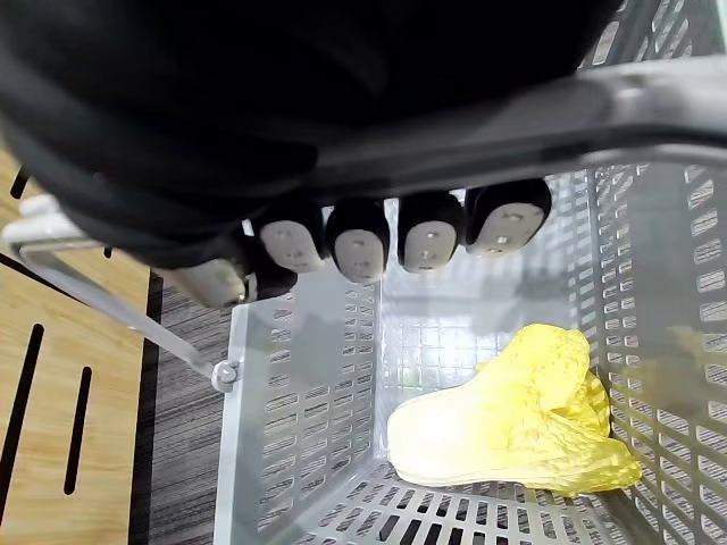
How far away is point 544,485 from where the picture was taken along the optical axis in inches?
9.28

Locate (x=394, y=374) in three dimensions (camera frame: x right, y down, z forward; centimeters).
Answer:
(4.0, 9.3, 35.6)

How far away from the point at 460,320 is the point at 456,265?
0.057 m

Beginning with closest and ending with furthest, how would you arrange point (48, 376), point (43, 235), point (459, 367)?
point (43, 235), point (459, 367), point (48, 376)

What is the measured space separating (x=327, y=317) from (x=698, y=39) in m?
0.246

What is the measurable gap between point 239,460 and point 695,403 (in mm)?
227

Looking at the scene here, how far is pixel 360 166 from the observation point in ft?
0.226

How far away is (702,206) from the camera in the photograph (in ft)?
0.473

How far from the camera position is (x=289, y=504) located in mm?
229

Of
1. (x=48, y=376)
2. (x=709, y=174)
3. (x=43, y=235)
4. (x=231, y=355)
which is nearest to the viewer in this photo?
(x=43, y=235)

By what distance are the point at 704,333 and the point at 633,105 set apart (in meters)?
0.155

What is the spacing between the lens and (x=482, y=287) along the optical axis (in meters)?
0.338

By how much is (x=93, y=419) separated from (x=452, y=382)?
567 mm

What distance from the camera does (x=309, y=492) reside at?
0.250 m

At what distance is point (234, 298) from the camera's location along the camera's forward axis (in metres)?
0.093

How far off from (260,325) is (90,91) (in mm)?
167

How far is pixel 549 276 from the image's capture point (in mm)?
317

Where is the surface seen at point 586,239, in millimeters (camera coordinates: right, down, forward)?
(197, -38, 295)

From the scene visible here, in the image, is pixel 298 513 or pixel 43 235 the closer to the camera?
pixel 43 235

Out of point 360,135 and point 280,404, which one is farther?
point 280,404

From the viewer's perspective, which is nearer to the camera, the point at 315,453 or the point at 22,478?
the point at 315,453

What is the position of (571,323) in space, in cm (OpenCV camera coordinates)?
(19.4, 3.5, 31.2)

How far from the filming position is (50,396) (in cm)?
49.7
